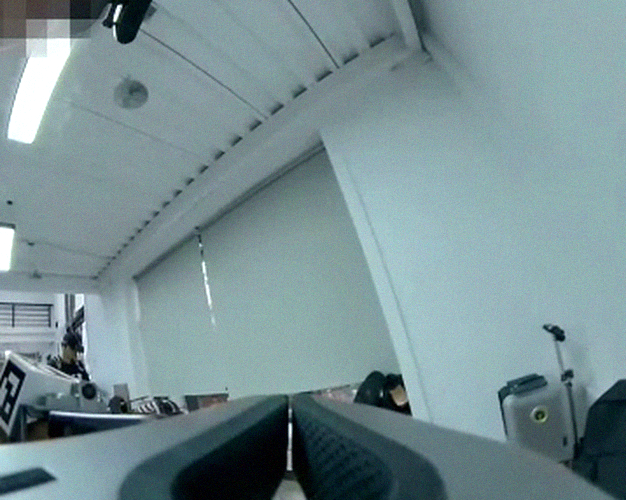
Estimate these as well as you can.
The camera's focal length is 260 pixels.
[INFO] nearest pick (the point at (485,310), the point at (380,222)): the point at (485,310)
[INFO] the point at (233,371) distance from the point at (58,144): 237cm
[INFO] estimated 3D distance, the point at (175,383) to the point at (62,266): 240cm
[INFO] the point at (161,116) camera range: 165cm
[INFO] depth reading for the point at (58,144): 140cm
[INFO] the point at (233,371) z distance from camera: 211cm
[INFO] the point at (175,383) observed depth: 249cm
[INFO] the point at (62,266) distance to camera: 277cm
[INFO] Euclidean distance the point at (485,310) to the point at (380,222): 73cm
